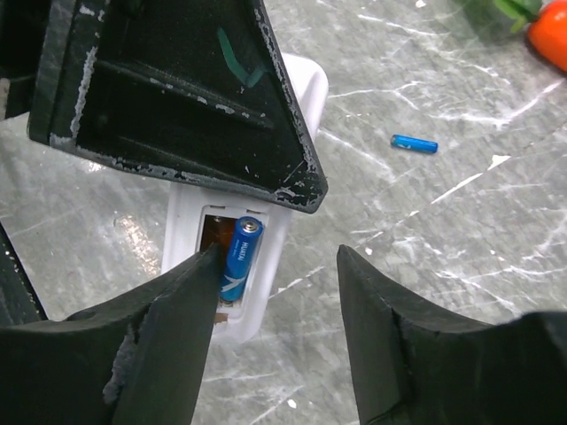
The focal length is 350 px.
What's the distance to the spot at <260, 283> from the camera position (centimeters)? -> 15.0 cm
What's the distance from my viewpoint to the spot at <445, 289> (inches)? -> 12.4 in
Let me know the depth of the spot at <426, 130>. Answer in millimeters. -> 334 mm
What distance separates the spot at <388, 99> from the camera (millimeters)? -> 333 mm
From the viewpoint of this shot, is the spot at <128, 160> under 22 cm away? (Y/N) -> Y
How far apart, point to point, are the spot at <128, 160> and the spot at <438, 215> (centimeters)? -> 29.5 cm
